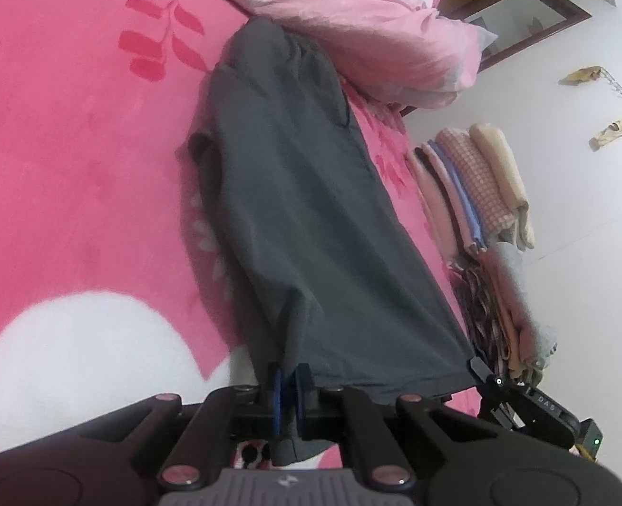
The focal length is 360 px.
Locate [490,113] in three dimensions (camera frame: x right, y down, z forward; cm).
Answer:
(104.1, -82.4, 176.6)

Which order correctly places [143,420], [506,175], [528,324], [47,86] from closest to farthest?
[143,420] < [47,86] < [528,324] < [506,175]

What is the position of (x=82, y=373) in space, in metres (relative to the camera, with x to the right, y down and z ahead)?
(-0.087, 0.044, 0.110)

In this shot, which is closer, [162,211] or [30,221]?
[30,221]

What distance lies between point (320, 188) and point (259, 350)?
144 millimetres

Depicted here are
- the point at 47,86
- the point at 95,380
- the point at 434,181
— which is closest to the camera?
the point at 95,380

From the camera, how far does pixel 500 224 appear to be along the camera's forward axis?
627 mm

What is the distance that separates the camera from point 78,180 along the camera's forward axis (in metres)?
0.146

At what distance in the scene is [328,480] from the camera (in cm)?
5.6

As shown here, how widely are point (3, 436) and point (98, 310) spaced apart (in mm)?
68

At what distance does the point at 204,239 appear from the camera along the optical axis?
198mm

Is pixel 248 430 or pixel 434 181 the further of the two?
pixel 434 181

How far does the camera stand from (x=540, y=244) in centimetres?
139.6

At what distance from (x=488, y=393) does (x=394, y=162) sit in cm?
51.4

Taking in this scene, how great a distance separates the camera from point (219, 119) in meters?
0.218

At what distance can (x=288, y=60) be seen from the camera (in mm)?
376

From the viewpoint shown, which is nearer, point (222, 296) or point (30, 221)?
point (30, 221)

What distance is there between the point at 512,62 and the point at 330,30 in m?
1.962

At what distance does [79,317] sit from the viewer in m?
0.119

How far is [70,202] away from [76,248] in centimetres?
2.5

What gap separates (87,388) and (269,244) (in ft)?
0.420

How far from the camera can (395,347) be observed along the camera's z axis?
0.889ft

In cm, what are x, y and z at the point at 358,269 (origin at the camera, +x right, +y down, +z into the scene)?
(3.7, 1.2, 27.5)
